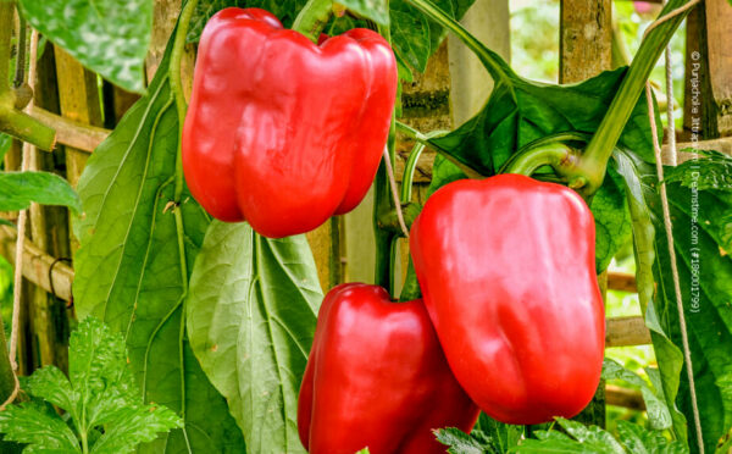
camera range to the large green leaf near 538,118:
559mm
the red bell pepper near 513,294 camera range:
455mm
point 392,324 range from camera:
492mm
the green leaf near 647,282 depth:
517mm
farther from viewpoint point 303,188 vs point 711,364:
point 711,364
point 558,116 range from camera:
555mm
